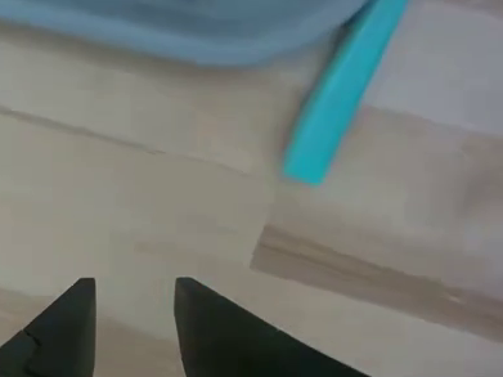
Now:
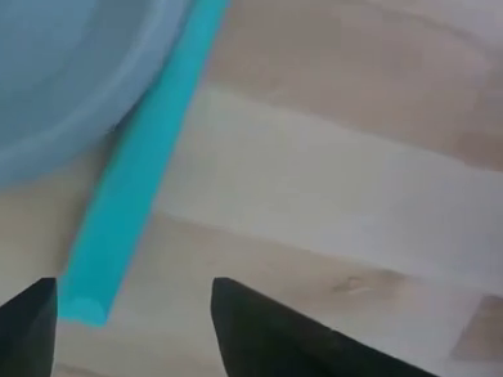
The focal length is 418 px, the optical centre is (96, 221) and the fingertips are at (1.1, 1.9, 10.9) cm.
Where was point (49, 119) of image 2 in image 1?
[300, 12]
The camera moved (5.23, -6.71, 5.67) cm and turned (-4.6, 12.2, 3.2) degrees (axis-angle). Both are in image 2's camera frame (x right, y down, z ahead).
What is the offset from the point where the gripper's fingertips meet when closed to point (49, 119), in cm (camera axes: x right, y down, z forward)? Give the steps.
Match in image 1: (300, 12)
Lens distortion: small
With the camera's turn undone = (300, 12) rotated by (4.6, -12.2, -3.2) degrees = (193, -23)
Disparity in x = 193 - 49 = 144 px
Pixels from centre = 193 - 96 = 97 px
Depth = (focal length * move right - pixels from centre * move ahead) / disparity = (418 * 5.23 - 97 * 5.67) / 144 = (2186.14 - 549.99) / 144 = 1636.15 / 144 = 11.4 cm
Right of the camera = (x - centre x) * depth / focal length = (49 - 96) * 11.4 / 418 = -1.3 cm
Down from the camera = (y - centre y) * depth / focal length = (119 - 221) * 11.4 / 418 = -2.8 cm
From the fingertips = (right, down, depth) - fingertips = (-1.3, -2.8, 11.4) - (1.1, 1.9, 10.9) = (-2.4, -4.7, 0.5) cm
If I closed now, would that point be between the fingertips? no
